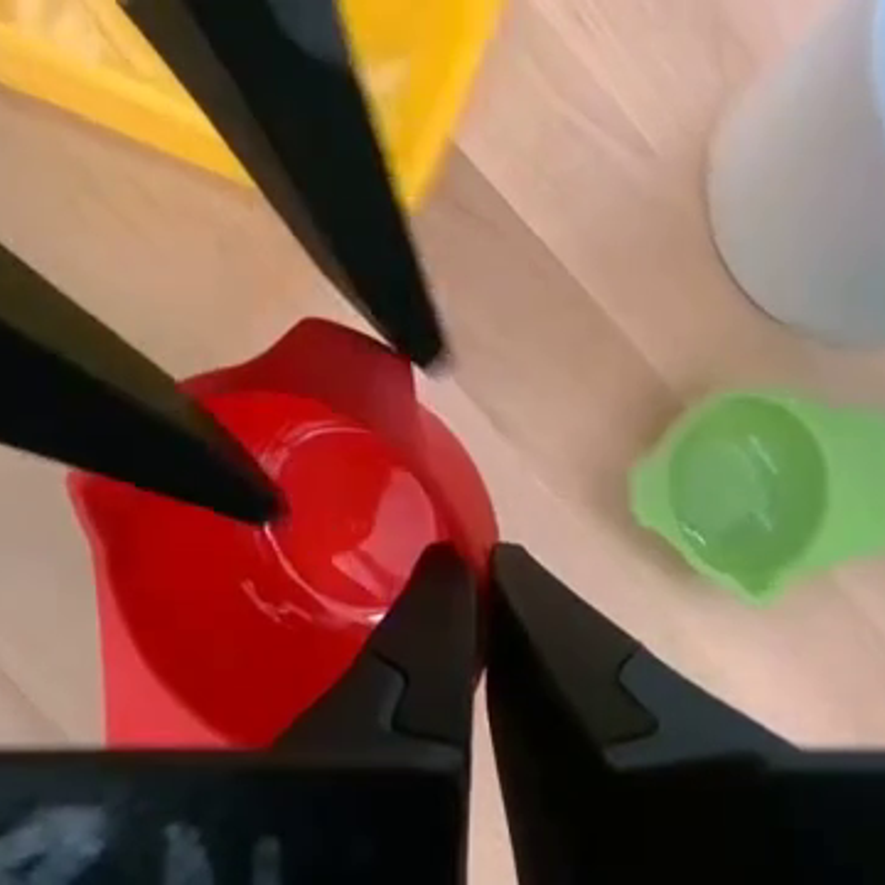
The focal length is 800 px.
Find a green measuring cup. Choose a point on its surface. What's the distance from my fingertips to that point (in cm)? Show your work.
Where the fingertips would meet: at (491, 576), depth ≈ 10.9 cm
Green measuring cup: at (790, 487), depth ≈ 22.4 cm
Ahead = object depth - fingertip depth = 22.4 - 10.9 = 11.5 cm
Right of the fingertips ≈ 9.5 cm
Down from the fingertips ≈ -0.5 cm
Straight-line distance = sqrt(ahead^2 + right^2 + down^2) = sqrt(11.5^2 + 9.5^2 + (-0.5)^2) = 14.9 cm
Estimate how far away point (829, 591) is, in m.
0.241
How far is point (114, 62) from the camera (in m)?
0.218
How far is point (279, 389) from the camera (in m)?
0.102
